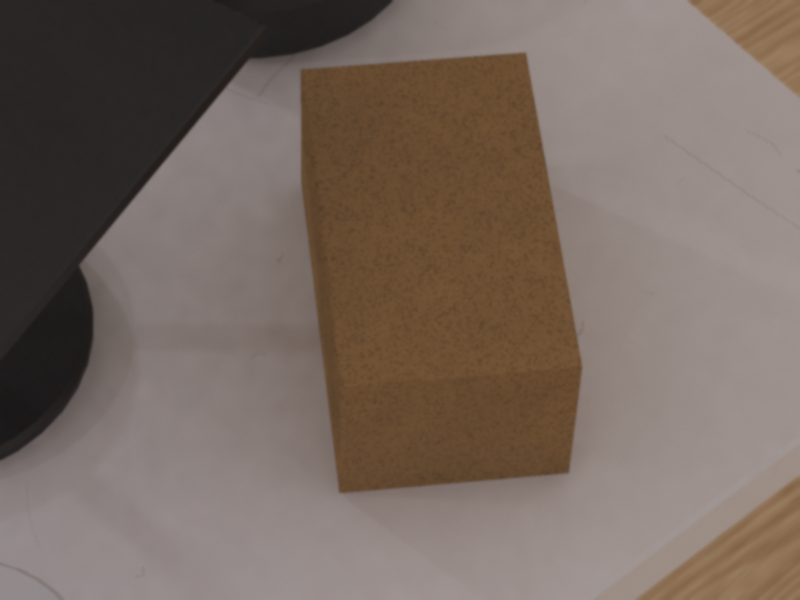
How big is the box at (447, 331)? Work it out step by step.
Physical size ≈ 15.2 cm
Edge pixels: (415, 61), (466, 481)
Size in the image = √((466 − 415)² + (481 − 61)²) = 423 px
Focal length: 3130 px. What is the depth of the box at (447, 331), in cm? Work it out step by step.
Depth = focal length × physical size / size in the image = 3130 × 15.2 / 423 = 112.5 cm
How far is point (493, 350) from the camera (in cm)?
105.7
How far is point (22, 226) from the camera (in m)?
1.00
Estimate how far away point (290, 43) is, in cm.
120.8
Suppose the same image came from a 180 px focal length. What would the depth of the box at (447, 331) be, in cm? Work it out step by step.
Depth = focal length × physical size / size in the image = 180 × 15.2 / 423 = 6.5 cm
